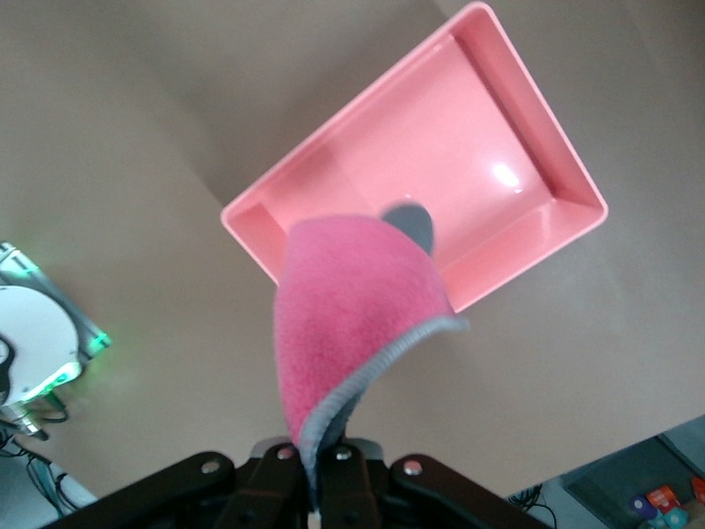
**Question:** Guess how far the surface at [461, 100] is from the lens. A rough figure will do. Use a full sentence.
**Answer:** Relative to the camera, the surface at [461, 100] sits at a depth of 48 cm.

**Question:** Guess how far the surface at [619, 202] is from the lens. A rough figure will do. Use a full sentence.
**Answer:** Relative to the camera, the surface at [619, 202] sits at a depth of 51 cm.

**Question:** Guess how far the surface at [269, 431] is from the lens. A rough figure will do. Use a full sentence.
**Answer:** Relative to the camera, the surface at [269, 431] sits at a depth of 66 cm.

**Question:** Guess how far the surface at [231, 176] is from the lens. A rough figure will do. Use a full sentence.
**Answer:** Relative to the camera, the surface at [231, 176] sits at a depth of 52 cm.

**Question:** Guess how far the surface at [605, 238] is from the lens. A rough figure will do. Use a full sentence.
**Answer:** Relative to the camera, the surface at [605, 238] sits at a depth of 52 cm.

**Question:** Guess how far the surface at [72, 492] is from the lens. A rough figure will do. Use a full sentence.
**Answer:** Relative to the camera, the surface at [72, 492] sits at a depth of 74 cm.

